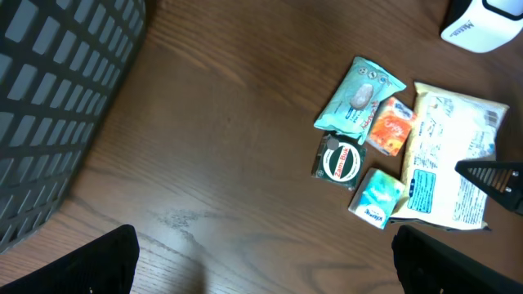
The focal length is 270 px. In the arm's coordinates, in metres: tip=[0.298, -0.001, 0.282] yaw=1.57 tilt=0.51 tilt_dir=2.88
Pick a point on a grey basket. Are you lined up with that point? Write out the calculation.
Grey basket: pixel (71, 41)
Where the gripper would land: (233, 177)
Offset right in the picture ≈ -0.135 m
Offset up in the picture ≈ 0.120 m
Picture right, in the arm's axes = (cos(yaw), sin(yaw)) = (cos(1.57), sin(1.57)) = (0.001, 1.000)
Picture up, in the arm's axes = (-sin(yaw), cos(yaw)) = (-1.000, 0.001)
Move = offset right × picture right + offset up × picture up = -0.135 × (0.001, 1.000) + 0.120 × (-1.000, 0.001) = (-0.120, -0.135) m
Goal = tip + move = (0.298, -0.001) + (-0.120, -0.135) = (0.178, -0.136) m
Length of the move = √((-0.120)² + (-0.135)²) = 0.181 m
Lined up (within 0.02 m)? 0.181 ≥ 0.02, so no
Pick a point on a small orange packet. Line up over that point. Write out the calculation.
Small orange packet: pixel (395, 119)
Where the gripper would land: (233, 177)
Offset right in the picture ≈ 0.229 m
Offset up in the picture ≈ 0.086 m
Picture right, in the arm's axes = (cos(yaw), sin(yaw)) = (cos(1.57), sin(1.57)) = (0.001, 1.000)
Picture up, in the arm's axes = (-sin(yaw), cos(yaw)) = (-1.000, 0.001)
Move = offset right × picture right + offset up × picture up = 0.229 × (0.001, 1.000) + 0.086 × (-1.000, 0.001) = (-0.086, 0.229) m
Goal = tip + move = (0.298, -0.001) + (-0.086, 0.229) = (0.212, 0.228) m
Length of the move = √((-0.086)² + 0.229²) = 0.245 m
Lined up to begin with (within 0.02 m)? 0.245 ≥ 0.02, so no
